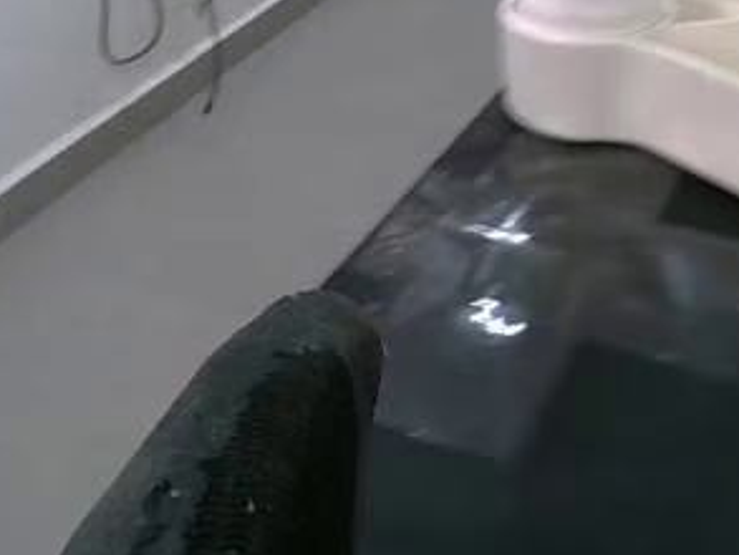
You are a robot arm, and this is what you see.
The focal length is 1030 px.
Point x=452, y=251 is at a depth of 12.3 inches.
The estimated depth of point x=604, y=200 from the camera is 12.8 inches.
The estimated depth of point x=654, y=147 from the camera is 13.2 inches.
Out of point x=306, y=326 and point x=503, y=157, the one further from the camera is point x=503, y=157.
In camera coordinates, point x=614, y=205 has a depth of 12.8 inches.
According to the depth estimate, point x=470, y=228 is 12.6 inches from the camera.
